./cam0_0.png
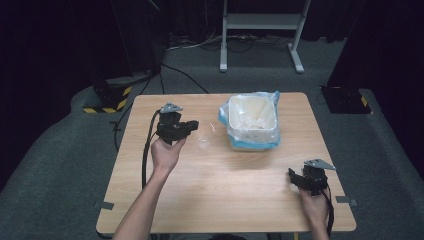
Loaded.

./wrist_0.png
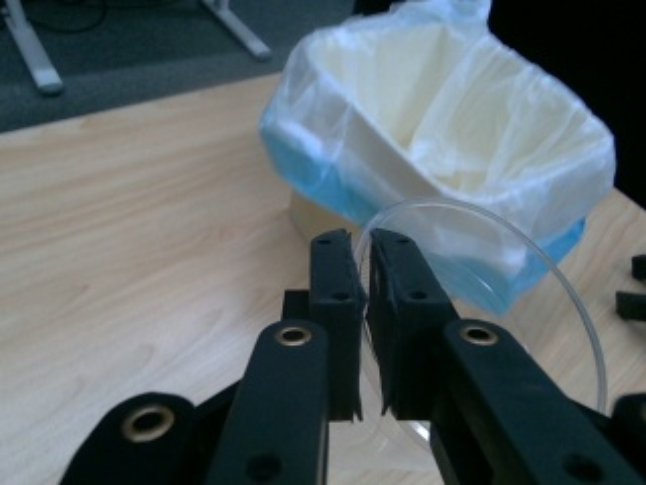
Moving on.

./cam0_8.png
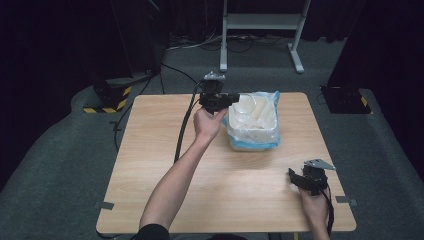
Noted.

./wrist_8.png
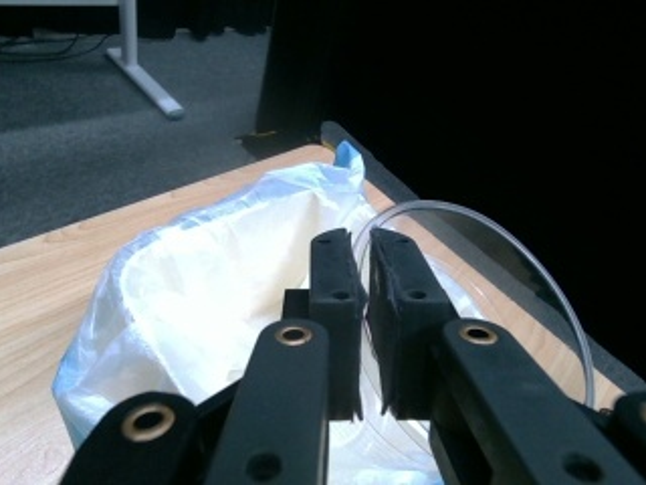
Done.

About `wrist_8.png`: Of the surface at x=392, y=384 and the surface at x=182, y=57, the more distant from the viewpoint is the surface at x=182, y=57.
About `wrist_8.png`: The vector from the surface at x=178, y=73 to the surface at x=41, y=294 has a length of one hundred sixty-seven centimetres.
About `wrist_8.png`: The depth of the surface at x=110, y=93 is one hundred fifty-six centimetres.
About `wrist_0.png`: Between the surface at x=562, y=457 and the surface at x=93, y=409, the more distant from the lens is the surface at x=93, y=409.
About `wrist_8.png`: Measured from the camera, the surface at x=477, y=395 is six centimetres away.
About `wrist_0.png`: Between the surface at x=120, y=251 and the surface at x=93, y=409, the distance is eleven centimetres.
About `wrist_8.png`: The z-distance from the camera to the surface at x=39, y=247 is thirty-six centimetres.
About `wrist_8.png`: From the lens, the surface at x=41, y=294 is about thirty-three centimetres away.
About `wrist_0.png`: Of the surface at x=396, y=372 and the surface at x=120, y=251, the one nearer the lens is the surface at x=396, y=372.
